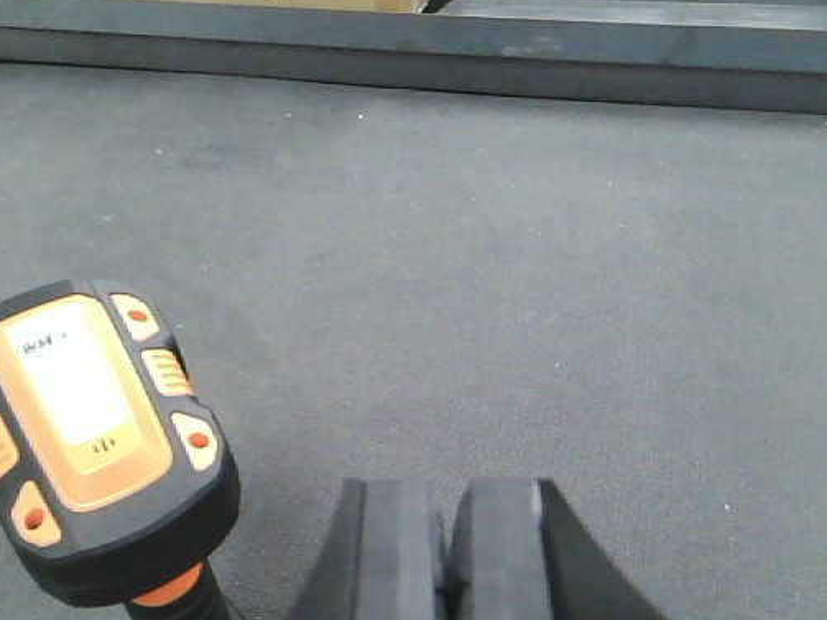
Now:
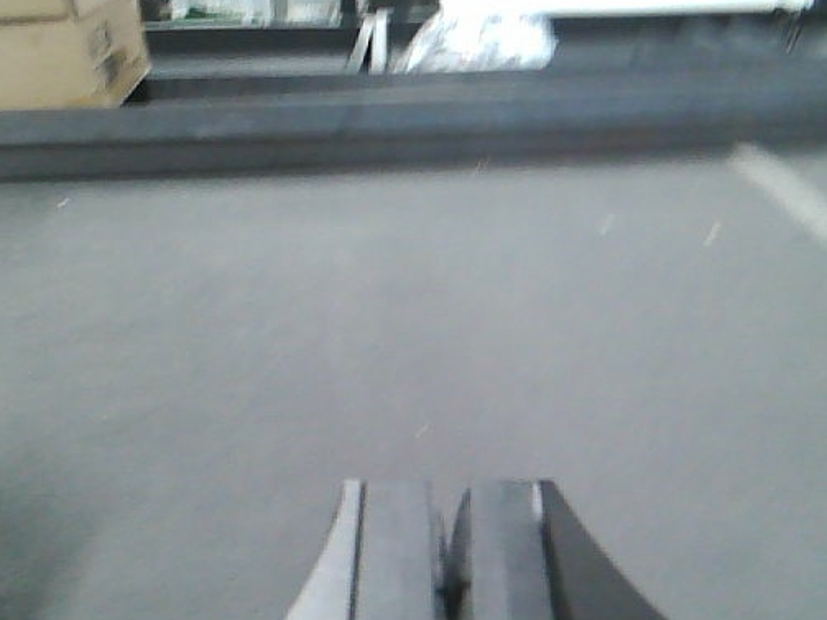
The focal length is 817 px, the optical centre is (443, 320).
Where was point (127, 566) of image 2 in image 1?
hidden
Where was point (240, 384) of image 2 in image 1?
[520, 386]
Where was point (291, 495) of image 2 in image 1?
hidden
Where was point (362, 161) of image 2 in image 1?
[685, 96]
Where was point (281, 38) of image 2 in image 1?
out of view
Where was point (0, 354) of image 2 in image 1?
[287, 298]
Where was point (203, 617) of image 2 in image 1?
out of view
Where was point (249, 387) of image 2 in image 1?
[528, 392]
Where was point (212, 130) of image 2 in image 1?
[521, 47]
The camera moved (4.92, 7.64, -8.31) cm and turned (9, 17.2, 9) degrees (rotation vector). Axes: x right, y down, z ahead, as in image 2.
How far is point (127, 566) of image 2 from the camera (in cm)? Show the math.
Same point in image 1: hidden, so can't triangulate
Estimated depth ≈ 41.7 cm
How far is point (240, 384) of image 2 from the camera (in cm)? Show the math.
Same point in image 1: (520, 386)
Lens distortion: small
With the camera's turn undone = (520, 386) rotated by (-9, -17.2, -9) degrees = (292, 527)
Parallax in y = 527 - 384 = 143 px
Pixels from centre = 527 - 320 = 207 px
Depth = (focal length × move down - pixels from centre × move ahead) / parallax = (817 × 7.64 - 207 × (-8.31)) / 143 = (6241.88 - (-1720.17)) / 143 = 7962.05 / 143 = 55.7 cm
